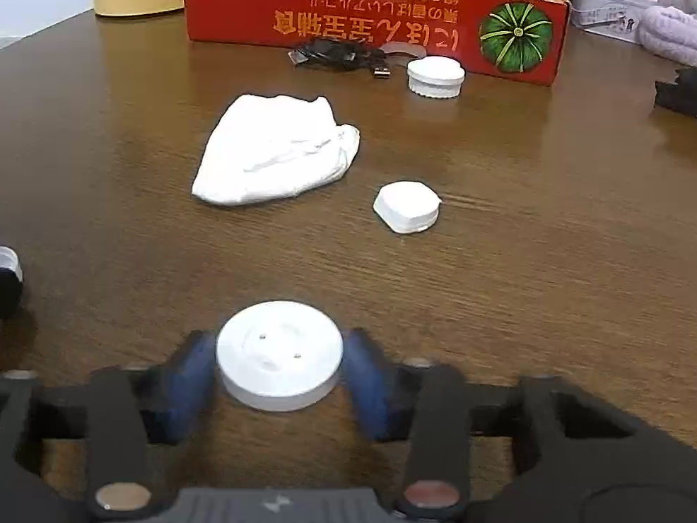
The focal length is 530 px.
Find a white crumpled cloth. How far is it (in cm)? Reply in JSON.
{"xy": [274, 159], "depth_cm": 25.4}
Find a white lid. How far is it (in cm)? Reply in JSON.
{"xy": [435, 77], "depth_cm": 33.5}
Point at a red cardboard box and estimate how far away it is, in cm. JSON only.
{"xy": [373, 23], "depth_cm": 39.2}
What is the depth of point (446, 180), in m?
0.258
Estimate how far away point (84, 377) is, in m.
0.163
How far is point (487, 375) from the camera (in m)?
0.160
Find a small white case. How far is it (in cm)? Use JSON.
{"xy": [408, 207], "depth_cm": 22.2}
